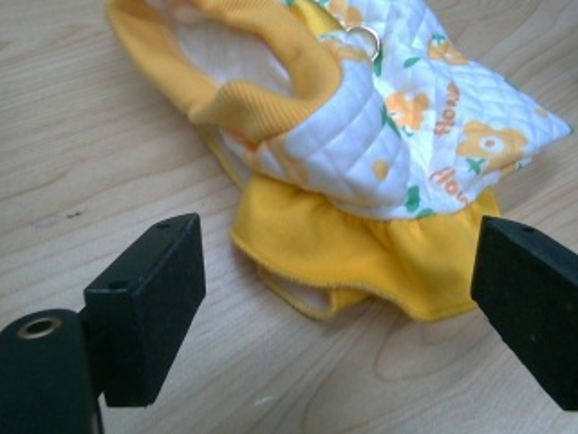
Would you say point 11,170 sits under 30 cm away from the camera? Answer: yes
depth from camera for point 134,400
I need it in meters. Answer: Close to 0.069 m.
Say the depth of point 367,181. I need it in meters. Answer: The camera is 0.126 m from point 367,181.
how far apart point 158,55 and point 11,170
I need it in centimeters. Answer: Roughly 7.4 cm.
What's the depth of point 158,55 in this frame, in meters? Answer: Approximately 0.166 m.
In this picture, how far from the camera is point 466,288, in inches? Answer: It's 4.5 in away.
